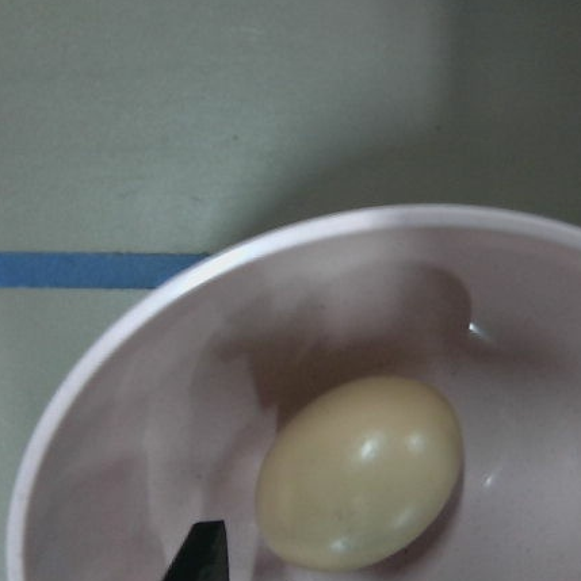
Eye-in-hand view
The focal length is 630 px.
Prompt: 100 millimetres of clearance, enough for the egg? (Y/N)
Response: Y

